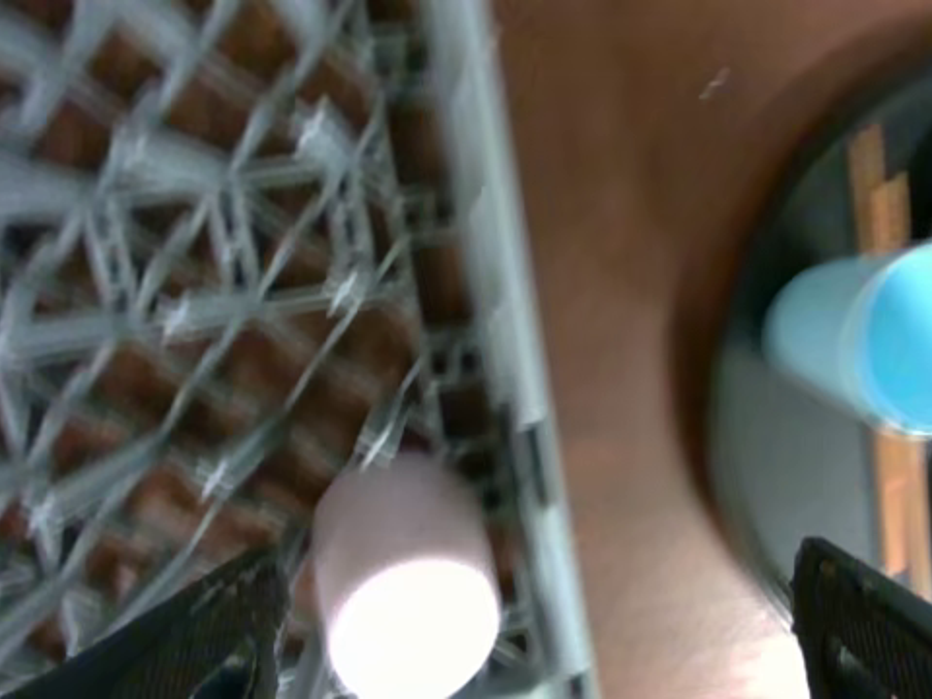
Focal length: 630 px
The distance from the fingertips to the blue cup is 26.2 centimetres.
